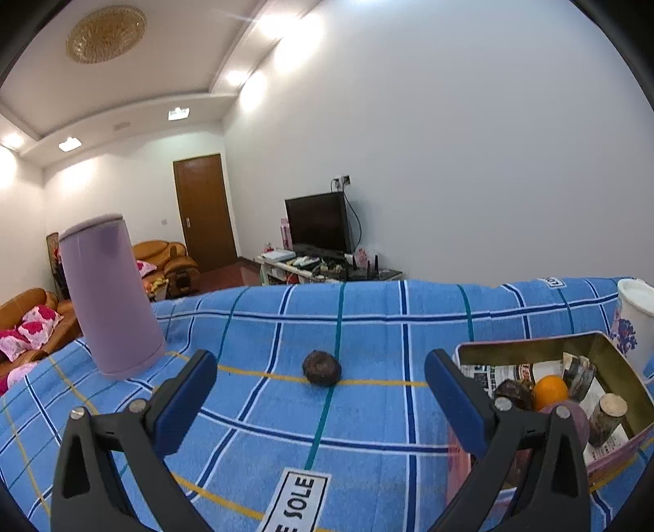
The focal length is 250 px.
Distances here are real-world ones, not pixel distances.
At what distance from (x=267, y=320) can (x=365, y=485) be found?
0.778ft

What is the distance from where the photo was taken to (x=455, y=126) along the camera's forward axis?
94.6 cm

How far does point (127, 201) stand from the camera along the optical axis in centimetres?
312.8

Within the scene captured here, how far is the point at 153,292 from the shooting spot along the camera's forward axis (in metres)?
1.771

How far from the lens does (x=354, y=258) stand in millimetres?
1632

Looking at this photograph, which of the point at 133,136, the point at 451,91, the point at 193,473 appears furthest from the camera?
the point at 133,136

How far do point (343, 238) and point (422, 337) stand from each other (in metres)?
1.515

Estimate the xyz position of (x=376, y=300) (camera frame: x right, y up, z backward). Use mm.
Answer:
(70, -25, -301)

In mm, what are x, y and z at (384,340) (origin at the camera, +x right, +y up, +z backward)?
(73, -68, -271)

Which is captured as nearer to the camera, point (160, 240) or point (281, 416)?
point (281, 416)

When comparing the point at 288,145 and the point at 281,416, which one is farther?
the point at 288,145

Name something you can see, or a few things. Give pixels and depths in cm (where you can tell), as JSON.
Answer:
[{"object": "purple fruit", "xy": [574, 418]}, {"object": "metal tin", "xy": [613, 354]}, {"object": "tall lilac container", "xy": [108, 299], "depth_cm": 24.8}, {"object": "dark round fruit", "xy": [322, 367], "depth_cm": 24.4}]

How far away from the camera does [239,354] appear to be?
301 mm

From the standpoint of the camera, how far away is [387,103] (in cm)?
120.6

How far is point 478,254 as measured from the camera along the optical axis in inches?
42.99

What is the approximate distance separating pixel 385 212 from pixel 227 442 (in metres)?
1.558

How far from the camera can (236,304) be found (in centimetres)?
35.4

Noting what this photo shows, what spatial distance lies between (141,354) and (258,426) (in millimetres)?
224
